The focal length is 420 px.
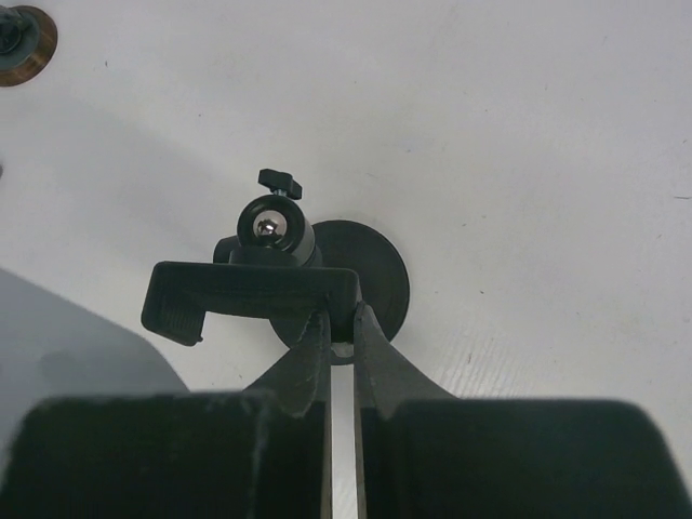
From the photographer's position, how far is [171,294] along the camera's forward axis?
15.0cm

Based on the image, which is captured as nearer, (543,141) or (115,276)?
(543,141)

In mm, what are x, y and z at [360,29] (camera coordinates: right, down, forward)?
(12, -216, 384)

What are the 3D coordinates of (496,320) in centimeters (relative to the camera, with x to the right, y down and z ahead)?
(11.0, 4.1, 30.9)

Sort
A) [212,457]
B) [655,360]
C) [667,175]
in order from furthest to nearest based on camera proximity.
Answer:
[667,175], [655,360], [212,457]

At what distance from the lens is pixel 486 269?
1.044ft

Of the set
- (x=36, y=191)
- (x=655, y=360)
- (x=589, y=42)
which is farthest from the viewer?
(x=36, y=191)

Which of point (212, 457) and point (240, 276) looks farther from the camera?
point (240, 276)

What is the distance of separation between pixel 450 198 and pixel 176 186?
237mm

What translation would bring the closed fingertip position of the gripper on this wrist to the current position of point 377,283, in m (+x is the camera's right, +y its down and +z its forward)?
(0.025, -0.003, 0.170)

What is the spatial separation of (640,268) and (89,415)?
35.6 centimetres

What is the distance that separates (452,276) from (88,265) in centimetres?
31.2

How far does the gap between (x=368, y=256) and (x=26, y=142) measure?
14.21 inches

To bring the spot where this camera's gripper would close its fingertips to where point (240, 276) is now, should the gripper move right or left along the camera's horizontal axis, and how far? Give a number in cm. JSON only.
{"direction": "left", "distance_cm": 3.6}

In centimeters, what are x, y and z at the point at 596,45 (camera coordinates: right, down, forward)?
(20.7, -18.2, 34.7)

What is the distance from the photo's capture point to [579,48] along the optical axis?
349mm

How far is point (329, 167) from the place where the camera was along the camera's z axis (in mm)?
357

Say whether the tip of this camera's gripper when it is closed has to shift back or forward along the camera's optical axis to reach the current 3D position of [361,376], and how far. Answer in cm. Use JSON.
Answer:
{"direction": "back", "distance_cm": 6.1}

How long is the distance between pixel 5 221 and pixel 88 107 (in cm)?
13.2

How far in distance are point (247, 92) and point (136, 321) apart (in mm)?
225

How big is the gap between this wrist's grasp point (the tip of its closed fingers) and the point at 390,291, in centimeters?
17.1

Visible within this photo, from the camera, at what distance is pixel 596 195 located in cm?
31.9

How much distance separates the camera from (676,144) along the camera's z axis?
12.57 inches

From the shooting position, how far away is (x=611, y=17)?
1.150ft

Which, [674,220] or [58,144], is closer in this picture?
[674,220]

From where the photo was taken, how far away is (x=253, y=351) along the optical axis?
329 millimetres

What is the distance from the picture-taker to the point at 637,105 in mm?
330
